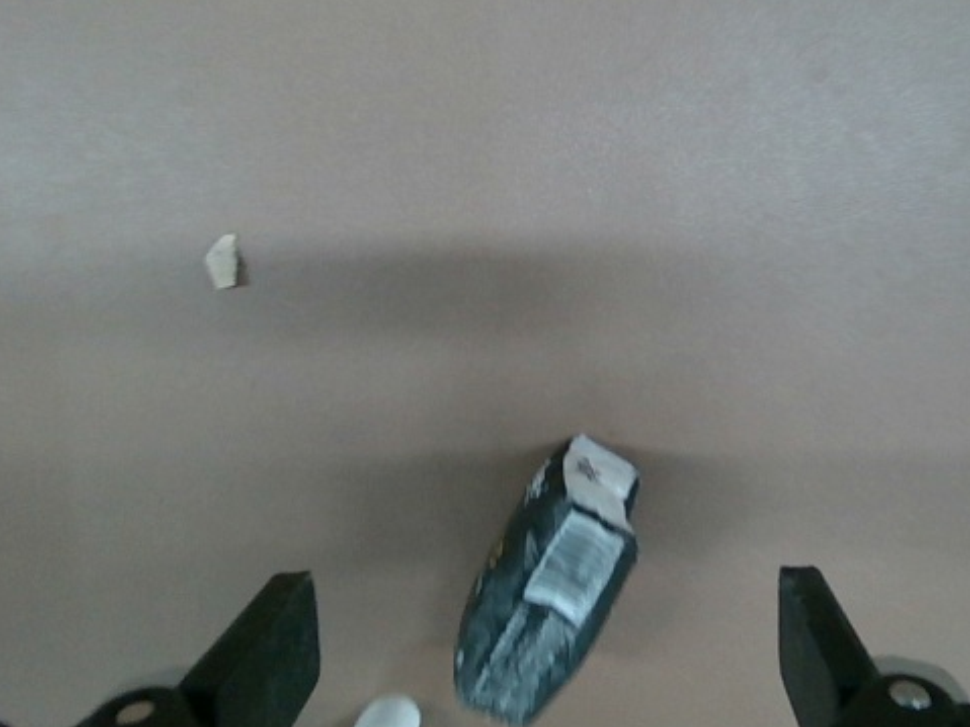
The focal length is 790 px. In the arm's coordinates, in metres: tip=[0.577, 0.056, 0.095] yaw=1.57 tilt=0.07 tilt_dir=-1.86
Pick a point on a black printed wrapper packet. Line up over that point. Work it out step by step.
Black printed wrapper packet: pixel (561, 559)
Spot straight below the gripper: (573, 493)
Error right in the picture: about -0.002 m
Error up in the picture: about -0.014 m
Picture right, in the arm's axes = (cos(yaw), sin(yaw)) = (cos(1.57), sin(1.57)) = (0.001, 1.000)
Picture up, in the arm's axes = (-sin(yaw), cos(yaw)) = (-1.000, 0.001)
Move = error right * picture right + error up * picture up = -0.002 * (0.001, 1.000) + (-0.014) * (-1.000, 0.001) = (0.014, -0.002) m
Target = tip + move = (0.577, 0.056) + (0.014, -0.002) = (0.591, 0.054) m
Length of the move = sqrt(0.014^2 + (-0.002)^2) = 0.014 m
Lined up before moving (within 0.02 m)? 0.014 < 0.02, so yes
